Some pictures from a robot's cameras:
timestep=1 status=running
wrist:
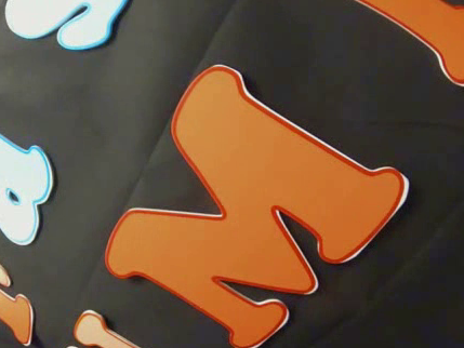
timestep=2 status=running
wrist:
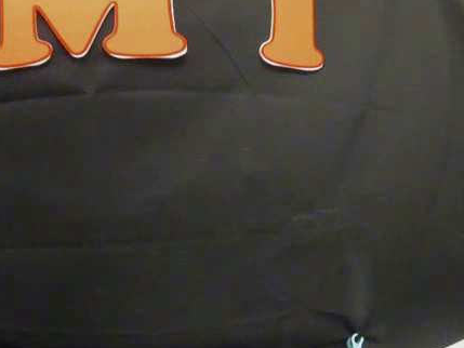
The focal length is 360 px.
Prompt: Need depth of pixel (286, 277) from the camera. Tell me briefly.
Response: Roughly 93.9 centimeters from the viewpoint.

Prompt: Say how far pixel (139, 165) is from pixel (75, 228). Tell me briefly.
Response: Close to 21.7 centimeters.

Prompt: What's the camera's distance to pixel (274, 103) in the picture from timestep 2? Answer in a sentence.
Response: The camera is 74.9 centimeters from pixel (274, 103) in the picture from timestep 2.

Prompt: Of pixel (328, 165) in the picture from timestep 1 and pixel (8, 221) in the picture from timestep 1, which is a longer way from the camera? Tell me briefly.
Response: Probably pixel (8, 221) in the picture from timestep 1.

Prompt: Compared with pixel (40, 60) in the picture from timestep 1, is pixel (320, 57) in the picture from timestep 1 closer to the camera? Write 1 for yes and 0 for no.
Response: 1

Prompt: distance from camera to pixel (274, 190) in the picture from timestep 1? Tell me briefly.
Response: 44.7 centimeters or so.

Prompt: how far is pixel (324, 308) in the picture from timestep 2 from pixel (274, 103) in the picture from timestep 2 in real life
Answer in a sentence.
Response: The distance is about 74.7 centimeters.

